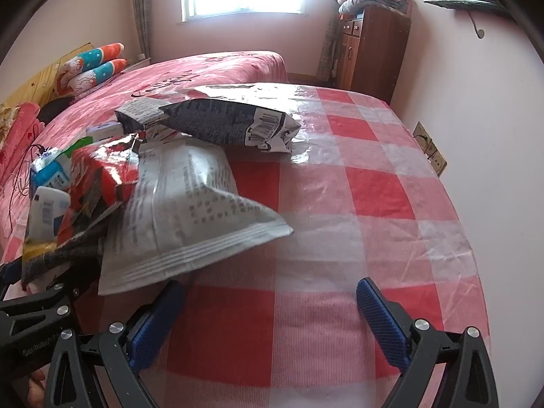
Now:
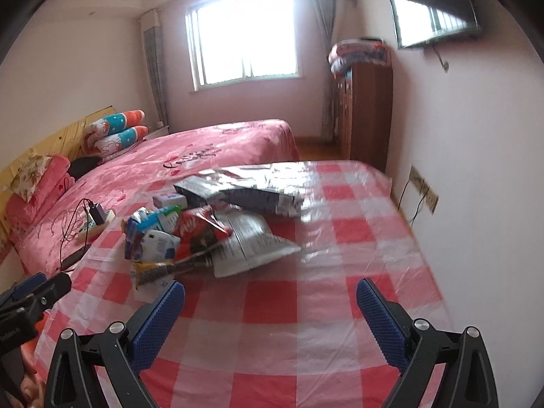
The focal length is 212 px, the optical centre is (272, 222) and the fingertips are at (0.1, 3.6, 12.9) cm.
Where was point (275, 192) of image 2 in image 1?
[248, 104]
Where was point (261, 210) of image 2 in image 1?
[220, 138]
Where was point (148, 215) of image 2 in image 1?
[48, 160]
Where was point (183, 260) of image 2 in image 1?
[62, 246]
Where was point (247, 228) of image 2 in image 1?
[179, 174]
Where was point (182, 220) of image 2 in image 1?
[73, 164]
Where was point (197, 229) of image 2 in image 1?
[85, 179]
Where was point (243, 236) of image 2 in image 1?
[163, 194]
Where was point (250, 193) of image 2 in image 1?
[205, 108]
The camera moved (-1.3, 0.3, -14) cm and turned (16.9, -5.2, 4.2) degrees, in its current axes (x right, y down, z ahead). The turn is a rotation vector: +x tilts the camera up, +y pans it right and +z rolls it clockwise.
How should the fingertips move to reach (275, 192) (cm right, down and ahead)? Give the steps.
Same point in image 1: (248, 104)
Lens distortion: too large to triangulate
Depth ≈ 29.8 cm
Right of the camera = (x - centre x) × depth / focal length = (275 - 272) × 29.8 / 212 = 0.4 cm
Down from the camera = (y - centre y) × depth / focal length = (192 - 222) × 29.8 / 212 = -4.2 cm
Offset = (right, down, depth) - fingertips = (0.4, -4.2, 29.8) - (0.1, 3.6, 12.9) = (0.3, -7.8, 16.9) cm
Would the fingertips close on that exact spot? no
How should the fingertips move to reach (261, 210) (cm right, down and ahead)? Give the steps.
Same point in image 1: (220, 138)
Lens distortion: too large to triangulate
Depth ≈ 30.4 cm
Right of the camera = (x - centre x) × depth / focal length = (261 - 272) × 30.4 / 212 = -1.6 cm
Down from the camera = (y - centre y) × depth / focal length = (210 - 222) × 30.4 / 212 = -1.7 cm
Offset = (right, down, depth) - fingertips = (-1.6, -1.7, 30.4) - (0.1, 3.6, 12.9) = (-1.7, -5.3, 17.5) cm
Would the fingertips close on that exact spot? no
